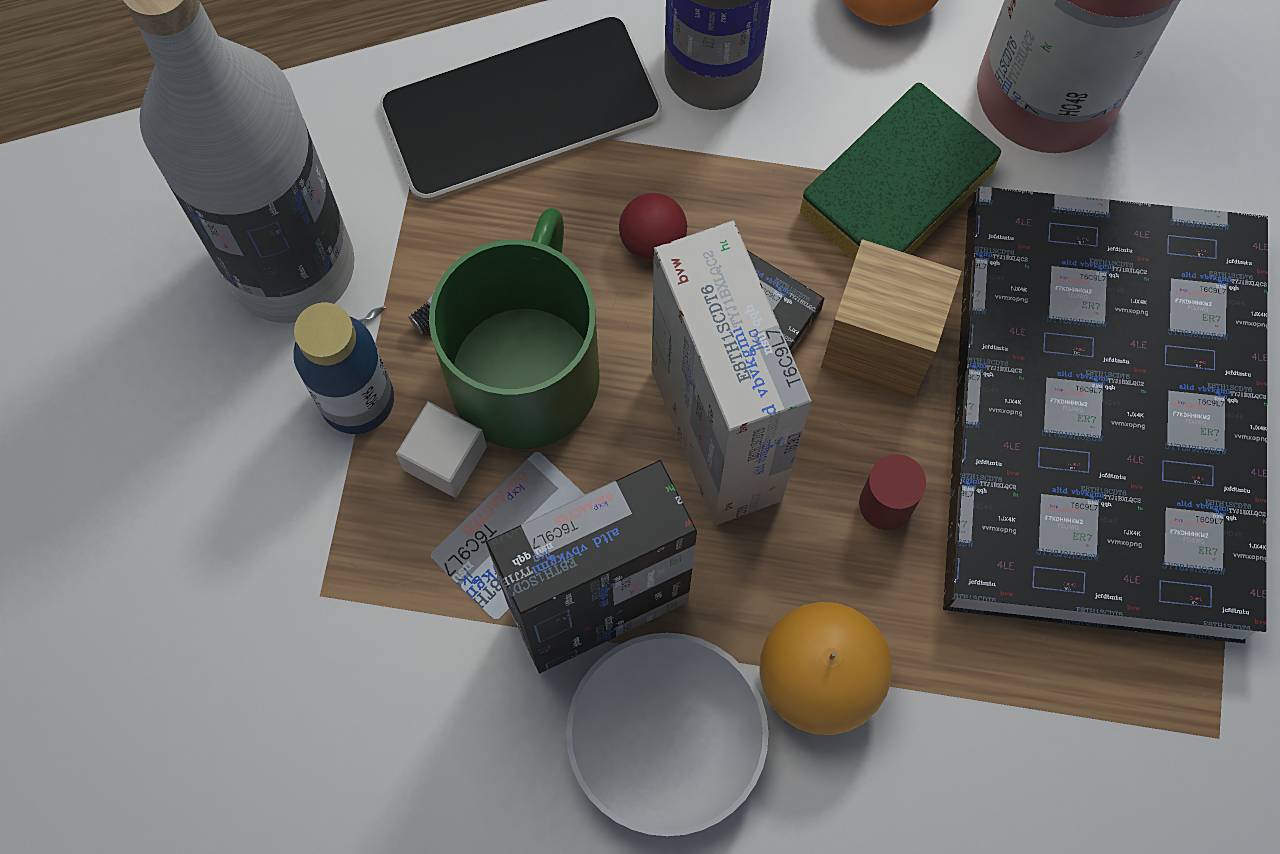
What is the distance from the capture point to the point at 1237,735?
0.944m

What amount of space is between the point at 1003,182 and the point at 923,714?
0.325 meters

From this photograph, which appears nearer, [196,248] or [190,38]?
[190,38]

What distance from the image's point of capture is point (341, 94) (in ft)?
3.485

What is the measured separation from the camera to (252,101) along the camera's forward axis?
0.821 m

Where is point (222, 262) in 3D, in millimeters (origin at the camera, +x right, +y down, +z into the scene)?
(-227, -89, 946)

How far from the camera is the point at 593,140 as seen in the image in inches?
41.12

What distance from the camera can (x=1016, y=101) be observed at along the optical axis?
1.014m

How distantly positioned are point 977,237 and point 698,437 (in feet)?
0.702

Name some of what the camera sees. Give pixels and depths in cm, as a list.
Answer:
- book [1111,416]: 96.3 cm

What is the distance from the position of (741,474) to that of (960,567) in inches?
5.43

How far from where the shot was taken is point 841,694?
35.04 inches

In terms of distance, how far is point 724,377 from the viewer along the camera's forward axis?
817 mm

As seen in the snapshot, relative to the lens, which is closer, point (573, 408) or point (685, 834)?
point (685, 834)

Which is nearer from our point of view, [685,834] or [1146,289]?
[685,834]

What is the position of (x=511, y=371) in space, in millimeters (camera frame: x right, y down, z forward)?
(-74, -32, 1003)

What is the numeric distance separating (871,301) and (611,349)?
0.161 m

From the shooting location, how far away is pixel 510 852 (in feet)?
3.034
